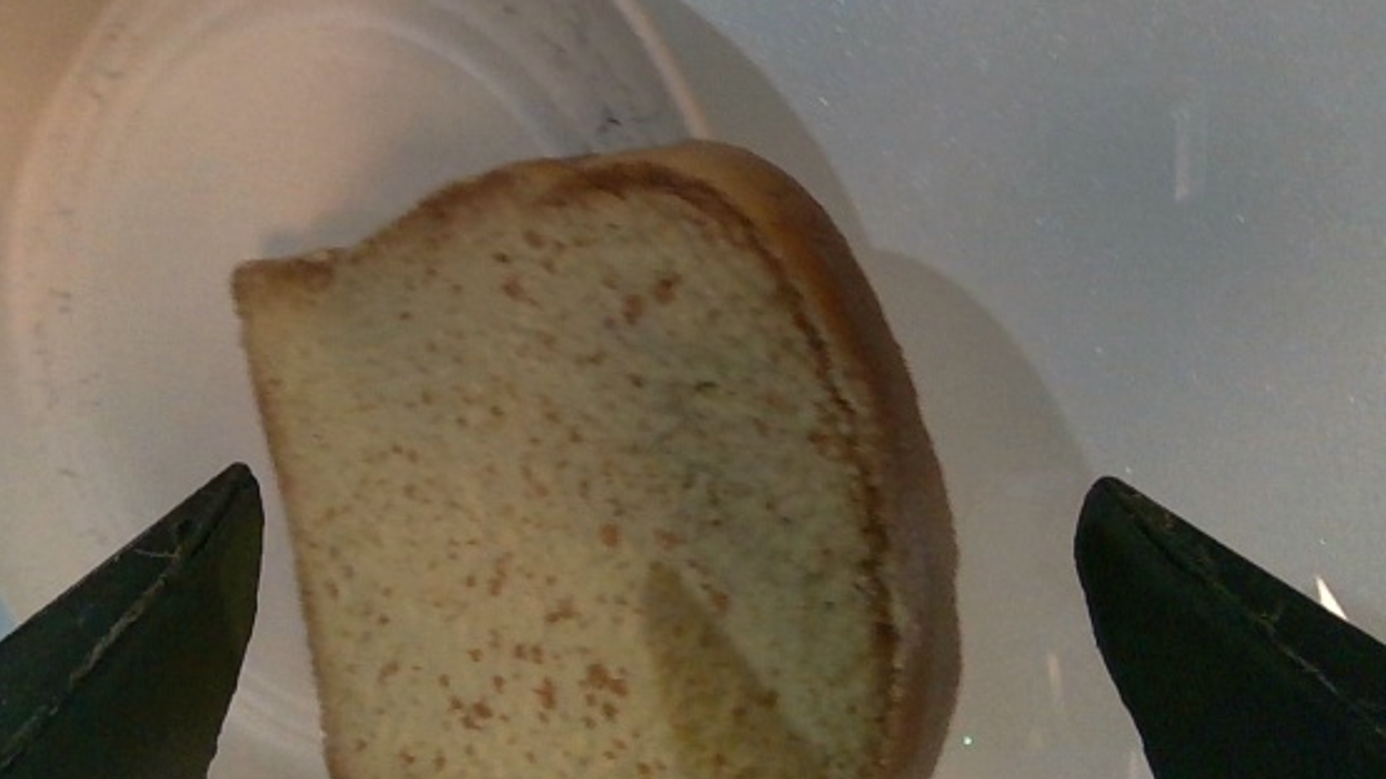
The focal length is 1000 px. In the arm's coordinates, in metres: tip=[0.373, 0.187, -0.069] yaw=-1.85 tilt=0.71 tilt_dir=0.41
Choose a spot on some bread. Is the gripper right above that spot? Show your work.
Bread: pixel (588, 550)
Spot straight below the gripper: (753, 467)
Offset right in the picture ≈ -0.028 m
Offset up in the picture ≈ -0.016 m
Picture right, in the arm's axes = (cos(yaw), sin(yaw)) = (cos(-1.85), sin(-1.85)) = (-0.276, -0.961)
Picture up, in the arm's axes = (-sin(yaw), cos(yaw)) = (0.961, -0.276)
Move = offset right × picture right + offset up × picture up = -0.028 × (-0.276, -0.961) + (-0.016) × (0.961, -0.276) = (-0.008, 0.031) m
Target = tip + move = (0.373, 0.187) + (-0.008, 0.031) = (0.365, 0.218) m
Length of the move = √((-0.008)² + 0.031²) = 0.032 m
Lined up (within 0.02 m)? 0.032 ≥ 0.02, so no
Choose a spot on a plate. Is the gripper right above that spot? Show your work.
Plate: pixel (161, 176)
Spot straight below the gripper: (753, 467)
Offset right in the picture ≈ -0.158 m
Offset up in the picture ≈ 0.047 m
Picture right, in the arm's axes = (cos(yaw), sin(yaw)) = (cos(-1.85), sin(-1.85)) = (-0.276, -0.961)
Picture up, in the arm's axes = (-sin(yaw), cos(yaw)) = (0.961, -0.276)
Move = offset right × picture right + offset up × picture up = -0.158 × (-0.276, -0.961) + 0.047 × (0.961, -0.276) = (0.089, 0.139) m
Target = tip + move = (0.373, 0.187) + (0.089, 0.139) = (0.462, 0.326) m
Length of the move = √(0.089² + 0.139²) = 0.165 m
Lined up (within 0.02 m)? 0.165 ≥ 0.02, so no
